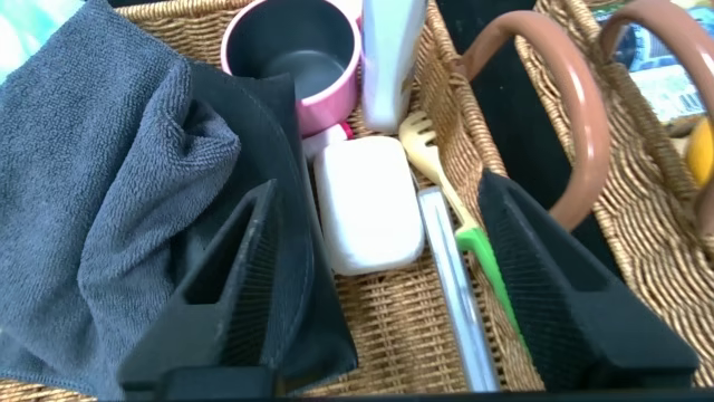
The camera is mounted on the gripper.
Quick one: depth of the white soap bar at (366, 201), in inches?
8.6in

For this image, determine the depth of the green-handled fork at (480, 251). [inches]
7.3in

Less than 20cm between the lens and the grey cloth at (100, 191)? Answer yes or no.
yes

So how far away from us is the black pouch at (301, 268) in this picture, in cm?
15.8cm

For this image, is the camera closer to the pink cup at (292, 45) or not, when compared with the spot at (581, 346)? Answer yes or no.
no

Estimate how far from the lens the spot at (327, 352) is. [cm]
15.8cm

